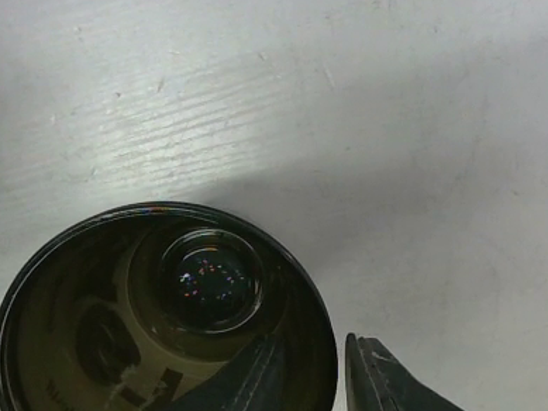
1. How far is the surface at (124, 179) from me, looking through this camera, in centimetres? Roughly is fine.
The depth is 24cm.
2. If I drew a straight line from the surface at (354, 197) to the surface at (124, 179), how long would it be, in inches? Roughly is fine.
About 4in, straight-line.
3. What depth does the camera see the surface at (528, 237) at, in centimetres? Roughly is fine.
Looks like 24cm.
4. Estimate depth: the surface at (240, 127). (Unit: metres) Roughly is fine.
Looks like 0.23m.
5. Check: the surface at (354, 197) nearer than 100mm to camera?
no
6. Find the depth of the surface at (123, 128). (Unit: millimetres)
The camera is 233mm from the surface at (123, 128).
